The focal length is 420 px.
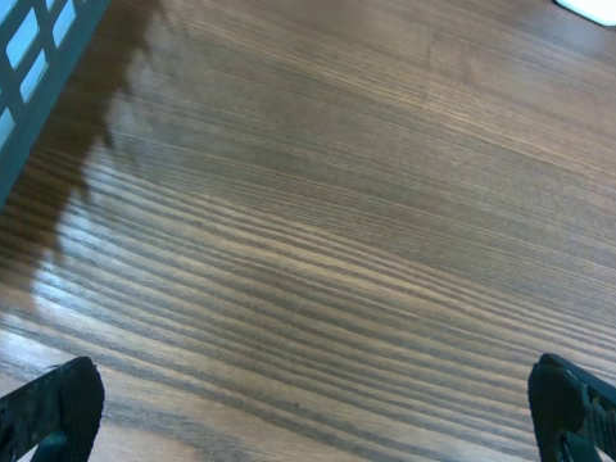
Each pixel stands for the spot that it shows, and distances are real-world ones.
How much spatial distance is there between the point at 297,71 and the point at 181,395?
0.229 metres

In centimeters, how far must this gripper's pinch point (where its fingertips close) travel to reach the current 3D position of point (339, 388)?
13.9

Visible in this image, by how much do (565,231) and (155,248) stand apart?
28.6cm

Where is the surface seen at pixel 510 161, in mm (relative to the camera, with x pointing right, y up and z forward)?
(158, 55, 321)

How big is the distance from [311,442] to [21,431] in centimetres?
16.6

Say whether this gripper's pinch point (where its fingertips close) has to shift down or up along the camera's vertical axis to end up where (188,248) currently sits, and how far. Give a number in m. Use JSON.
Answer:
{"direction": "up", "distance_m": 0.024}

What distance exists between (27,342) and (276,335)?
120mm

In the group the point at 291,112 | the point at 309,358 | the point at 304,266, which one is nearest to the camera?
the point at 309,358

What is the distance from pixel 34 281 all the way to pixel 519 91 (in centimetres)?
38.3

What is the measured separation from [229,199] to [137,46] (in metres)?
0.128

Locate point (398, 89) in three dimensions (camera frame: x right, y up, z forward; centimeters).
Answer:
(7.1, 11.1, 32.3)

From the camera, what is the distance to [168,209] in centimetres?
24.1

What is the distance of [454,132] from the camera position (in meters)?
0.319

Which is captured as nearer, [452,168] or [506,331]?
[506,331]

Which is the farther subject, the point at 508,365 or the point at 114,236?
the point at 508,365

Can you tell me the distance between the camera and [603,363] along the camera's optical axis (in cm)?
26.8

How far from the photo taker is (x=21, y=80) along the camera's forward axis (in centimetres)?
18.4

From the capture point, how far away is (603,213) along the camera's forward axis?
0.323 meters

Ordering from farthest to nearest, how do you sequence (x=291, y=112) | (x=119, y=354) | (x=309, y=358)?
1. (x=291, y=112)
2. (x=309, y=358)
3. (x=119, y=354)

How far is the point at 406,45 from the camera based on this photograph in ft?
1.137

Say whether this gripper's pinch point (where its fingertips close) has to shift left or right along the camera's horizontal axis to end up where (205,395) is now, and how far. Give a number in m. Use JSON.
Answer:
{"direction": "left", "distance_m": 0.052}

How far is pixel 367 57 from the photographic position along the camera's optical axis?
1.083ft

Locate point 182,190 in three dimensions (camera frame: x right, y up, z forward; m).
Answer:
(-0.074, 0.024, 0.248)

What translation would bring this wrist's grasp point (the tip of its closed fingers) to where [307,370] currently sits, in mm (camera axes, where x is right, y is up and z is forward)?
(-2, -41, 128)

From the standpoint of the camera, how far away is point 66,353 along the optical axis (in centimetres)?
20.1

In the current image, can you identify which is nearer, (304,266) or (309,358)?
(309,358)

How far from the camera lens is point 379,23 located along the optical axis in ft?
1.148
